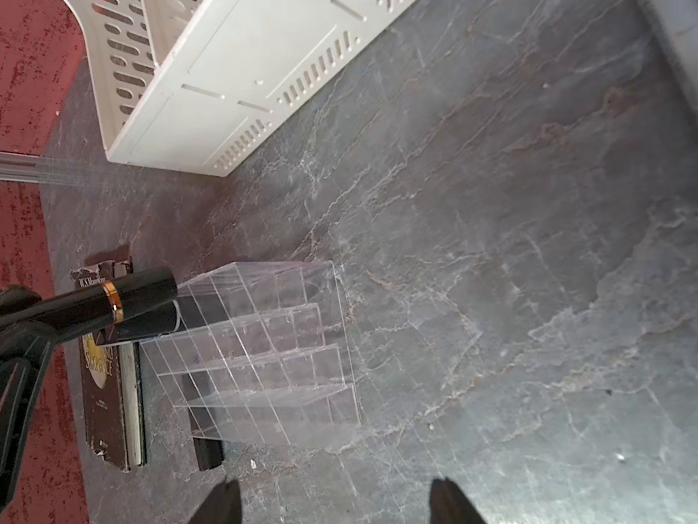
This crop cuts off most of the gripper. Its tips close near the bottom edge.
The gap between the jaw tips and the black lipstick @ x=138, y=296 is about 14.9 cm.
